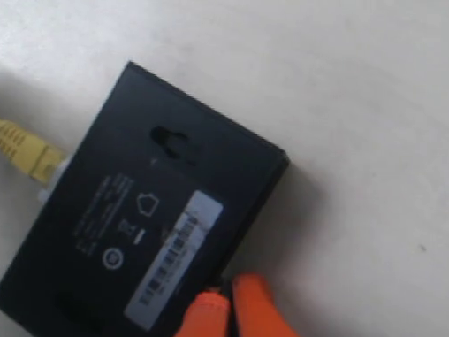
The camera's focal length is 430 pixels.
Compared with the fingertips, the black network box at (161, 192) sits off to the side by 1.9 cm to the left.
